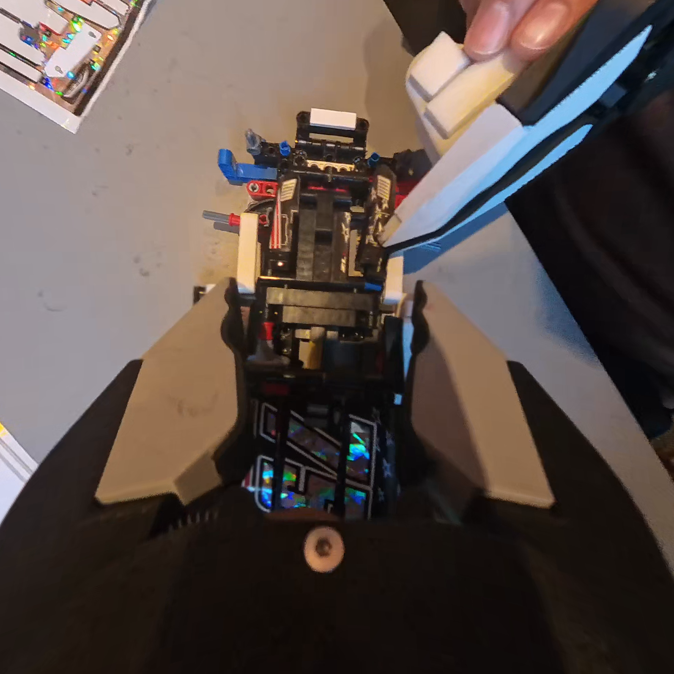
If I'm looking through this camera, how far away is the point at 408,98?
A) 9.1 cm B) 1.9 cm C) 19.9 cm D) 4.1 cm
Answer: C) 19.9 cm
For this image, is the camera closer to the point at 366,580 or not, when compared with the point at 114,441?
A) No B) Yes
Answer: B) Yes
whether the point at 582,246 is farther from the viewer than the point at 108,120
A) Yes B) No
Answer: A) Yes
What's the camera's distance to the point at 138,248?
A) 38.9 cm B) 19.4 cm C) 78.1 cm
Answer: B) 19.4 cm
Depth reading at the point at 560,401?
A) 22.0 cm B) 33.4 cm C) 14.5 cm
Answer: A) 22.0 cm
Judging from the image, how far is the point at 582,246 from the point at 366,580?
A) 24.0 cm B) 42.9 cm C) 76.4 cm
Answer: A) 24.0 cm
